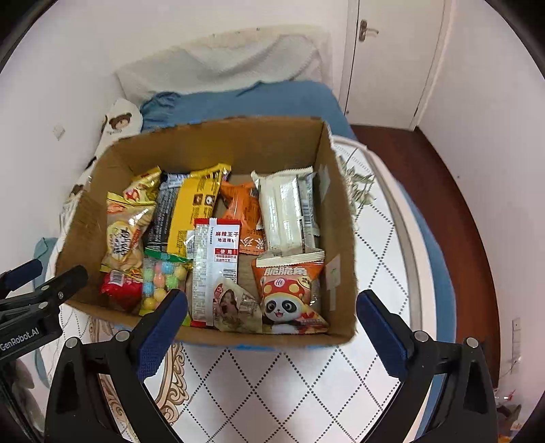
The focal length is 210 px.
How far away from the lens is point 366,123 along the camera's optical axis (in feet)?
5.284

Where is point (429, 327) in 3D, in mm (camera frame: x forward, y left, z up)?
(191, -203, -124)

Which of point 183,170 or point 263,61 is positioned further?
point 263,61

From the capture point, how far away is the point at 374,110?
1463 mm

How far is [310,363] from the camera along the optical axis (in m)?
0.206

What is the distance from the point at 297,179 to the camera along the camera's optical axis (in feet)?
0.753

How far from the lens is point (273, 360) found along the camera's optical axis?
21.1 cm

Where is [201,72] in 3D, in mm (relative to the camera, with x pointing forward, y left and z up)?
(1057, 464, 1059)

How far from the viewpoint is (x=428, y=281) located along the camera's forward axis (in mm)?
217

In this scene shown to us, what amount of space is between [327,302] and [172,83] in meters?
1.597

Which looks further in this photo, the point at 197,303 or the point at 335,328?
the point at 197,303

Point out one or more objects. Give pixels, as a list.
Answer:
- white door (391, 61)

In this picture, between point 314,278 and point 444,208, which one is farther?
point 444,208

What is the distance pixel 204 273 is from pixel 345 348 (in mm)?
189

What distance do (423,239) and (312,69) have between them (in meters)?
1.382

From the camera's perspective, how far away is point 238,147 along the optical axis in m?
0.272

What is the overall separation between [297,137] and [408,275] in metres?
0.234

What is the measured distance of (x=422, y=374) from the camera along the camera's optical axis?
44 millimetres
